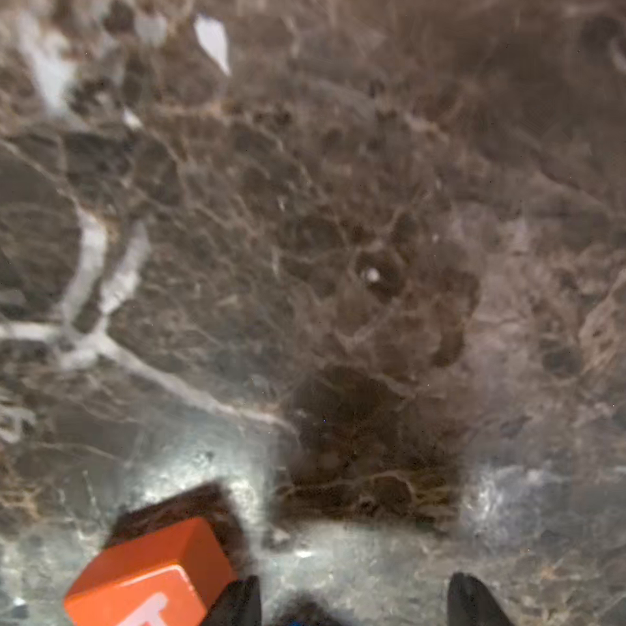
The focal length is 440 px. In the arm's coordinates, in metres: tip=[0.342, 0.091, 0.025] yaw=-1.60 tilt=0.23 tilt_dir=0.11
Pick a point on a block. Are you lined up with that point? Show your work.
Block: pixel (138, 600)
Where the gripper would land: (352, 560)
Offset right in the picture ≈ -0.046 m
Offset up in the picture ≈ 0.001 m
Picture right, in the arm's axes = (cos(yaw), sin(yaw)) = (cos(-1.60), sin(-1.60)) = (-0.029, -1.000)
Picture up, in the arm's axes = (-sin(yaw), cos(yaw)) = (1.000, -0.029)
Move = offset right * picture right + offset up * picture up = -0.046 * (-0.029, -1.000) + 0.001 * (1.000, -0.029) = (0.002, 0.046) m
Goal = tip + move = (0.342, 0.091) + (0.002, 0.046) = (0.344, 0.137) m
Distance to move = sqrt(0.002^2 + 0.046^2) = 0.046 m
Lined up (within 0.02 m)? 0.046 >= 0.02, so no
